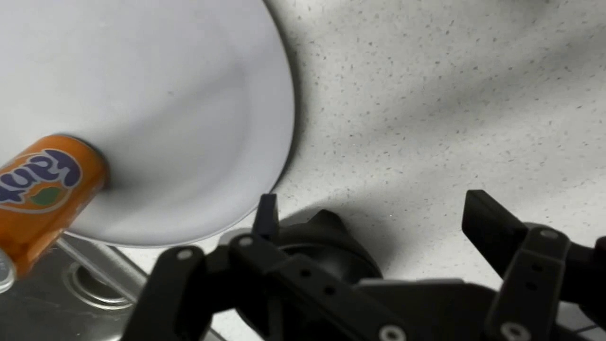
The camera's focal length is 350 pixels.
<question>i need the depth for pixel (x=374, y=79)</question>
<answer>24.9 centimetres</answer>
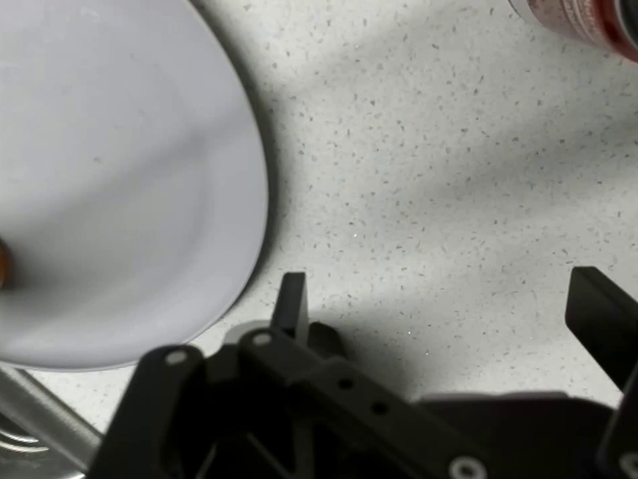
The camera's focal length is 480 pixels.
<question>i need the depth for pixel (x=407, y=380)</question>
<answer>33.7 centimetres</answer>
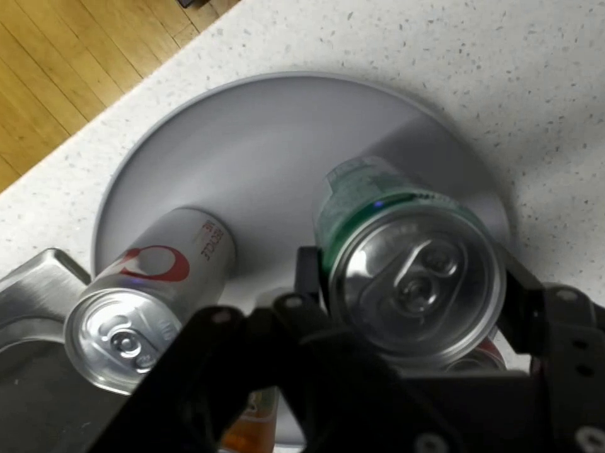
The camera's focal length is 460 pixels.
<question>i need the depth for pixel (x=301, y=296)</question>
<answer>12.5 centimetres</answer>
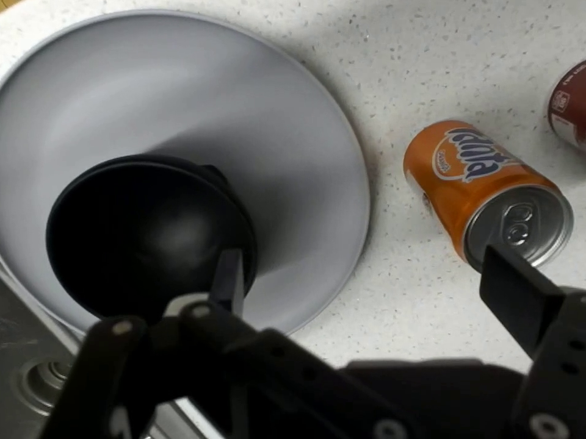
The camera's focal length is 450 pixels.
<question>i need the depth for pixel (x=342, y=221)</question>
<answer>32.2 centimetres</answer>
